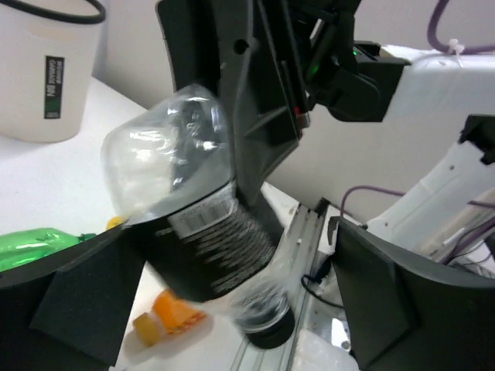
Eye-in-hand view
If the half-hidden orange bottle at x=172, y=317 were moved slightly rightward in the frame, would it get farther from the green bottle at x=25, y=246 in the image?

yes

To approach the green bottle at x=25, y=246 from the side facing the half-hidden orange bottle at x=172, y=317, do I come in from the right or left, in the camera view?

right

